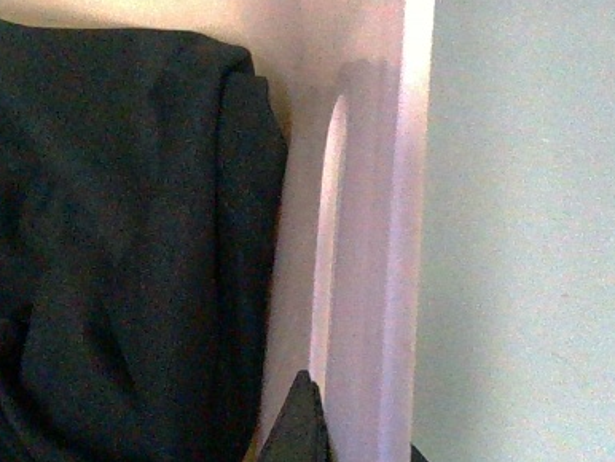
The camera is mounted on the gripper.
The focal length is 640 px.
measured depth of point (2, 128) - 0.213 m.
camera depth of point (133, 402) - 0.176 m.
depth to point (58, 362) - 0.184 m.
